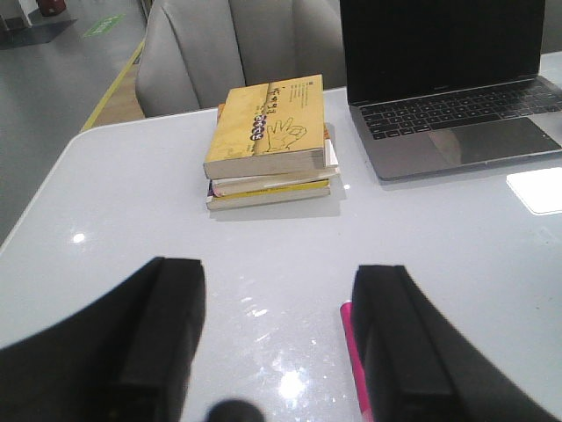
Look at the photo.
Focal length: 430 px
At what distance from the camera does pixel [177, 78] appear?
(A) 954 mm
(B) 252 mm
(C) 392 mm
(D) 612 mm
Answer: (A)
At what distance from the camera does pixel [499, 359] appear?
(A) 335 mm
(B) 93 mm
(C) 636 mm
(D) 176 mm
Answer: (A)
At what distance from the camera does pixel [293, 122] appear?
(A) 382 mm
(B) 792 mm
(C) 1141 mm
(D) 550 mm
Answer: (D)
